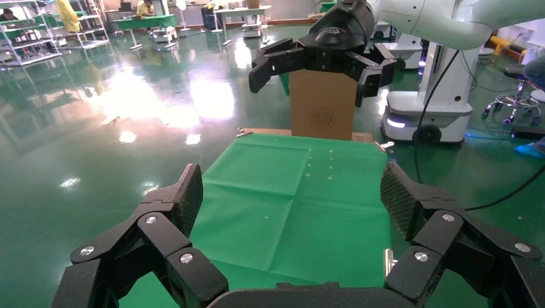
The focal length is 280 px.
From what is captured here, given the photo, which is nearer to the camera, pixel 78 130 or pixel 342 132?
pixel 342 132

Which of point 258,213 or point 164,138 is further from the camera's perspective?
point 164,138

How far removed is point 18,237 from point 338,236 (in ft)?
6.550

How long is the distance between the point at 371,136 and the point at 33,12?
6.416 metres

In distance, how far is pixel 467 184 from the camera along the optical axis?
1790mm

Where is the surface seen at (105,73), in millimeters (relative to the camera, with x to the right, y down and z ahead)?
(-2551, -1282, 4226)

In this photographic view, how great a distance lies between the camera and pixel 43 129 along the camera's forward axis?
282.9cm

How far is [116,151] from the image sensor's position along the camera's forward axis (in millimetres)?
2458

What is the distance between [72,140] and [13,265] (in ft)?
4.696

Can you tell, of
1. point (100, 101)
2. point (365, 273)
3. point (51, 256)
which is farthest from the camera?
point (100, 101)

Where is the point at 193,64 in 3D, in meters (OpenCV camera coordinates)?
(-1.284, -1.507, 4.510)

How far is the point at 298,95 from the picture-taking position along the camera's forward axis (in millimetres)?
1591

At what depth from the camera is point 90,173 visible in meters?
2.208

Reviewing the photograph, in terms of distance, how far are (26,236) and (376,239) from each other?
2.050 metres

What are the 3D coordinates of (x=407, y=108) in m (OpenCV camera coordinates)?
(0.987, -0.364, 2.053)

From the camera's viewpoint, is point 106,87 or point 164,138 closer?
point 164,138

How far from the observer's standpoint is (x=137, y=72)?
423.7 cm

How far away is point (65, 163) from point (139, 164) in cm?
64.7

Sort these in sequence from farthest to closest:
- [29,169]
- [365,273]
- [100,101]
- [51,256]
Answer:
[100,101], [29,169], [51,256], [365,273]

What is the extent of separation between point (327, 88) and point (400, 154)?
2.946 ft

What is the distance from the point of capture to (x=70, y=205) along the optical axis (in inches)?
75.20

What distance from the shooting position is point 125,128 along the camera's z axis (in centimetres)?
282.6

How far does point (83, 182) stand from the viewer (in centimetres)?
211.9
